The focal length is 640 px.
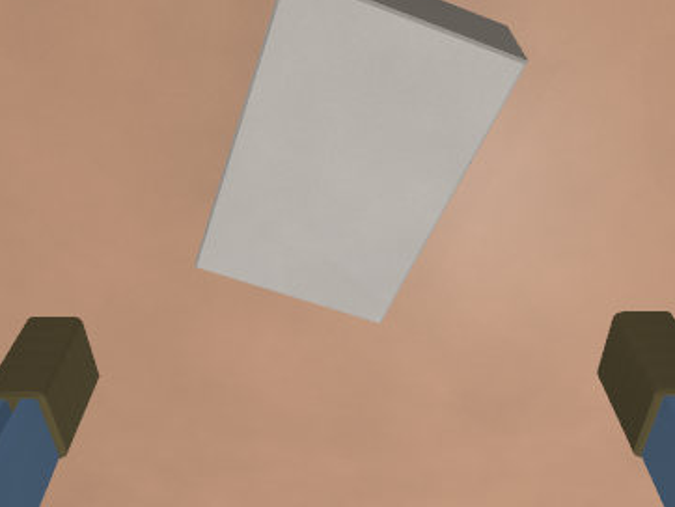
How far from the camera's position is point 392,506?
290 mm

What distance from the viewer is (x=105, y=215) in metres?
0.20

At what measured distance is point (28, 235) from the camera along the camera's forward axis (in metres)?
0.21

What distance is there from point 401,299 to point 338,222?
0.06 metres

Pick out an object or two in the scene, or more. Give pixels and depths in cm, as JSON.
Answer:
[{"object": "box", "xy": [353, 135], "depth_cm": 15.1}]

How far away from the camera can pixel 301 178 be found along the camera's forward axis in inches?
6.25

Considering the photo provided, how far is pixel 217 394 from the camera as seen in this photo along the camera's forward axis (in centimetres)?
25.0

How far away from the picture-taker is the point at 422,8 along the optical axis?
143mm

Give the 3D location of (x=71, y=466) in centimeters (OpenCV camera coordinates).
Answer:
(-11.7, 9.4, 28.3)

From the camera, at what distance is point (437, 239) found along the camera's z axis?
20.2 centimetres

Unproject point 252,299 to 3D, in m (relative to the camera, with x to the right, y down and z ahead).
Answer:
(-0.029, 0.016, 0.220)

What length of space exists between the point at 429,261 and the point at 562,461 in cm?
11.8

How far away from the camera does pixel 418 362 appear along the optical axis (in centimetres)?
23.5
